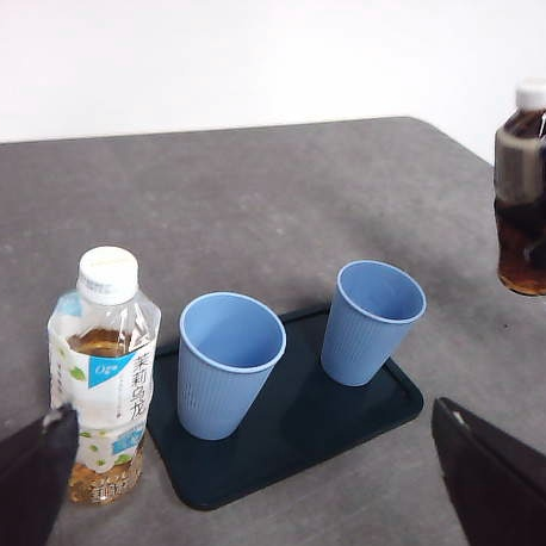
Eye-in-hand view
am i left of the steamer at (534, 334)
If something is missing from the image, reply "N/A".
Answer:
N/A
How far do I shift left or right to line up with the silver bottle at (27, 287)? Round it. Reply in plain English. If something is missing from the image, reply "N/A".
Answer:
N/A
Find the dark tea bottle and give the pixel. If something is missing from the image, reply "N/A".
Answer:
(528, 192)
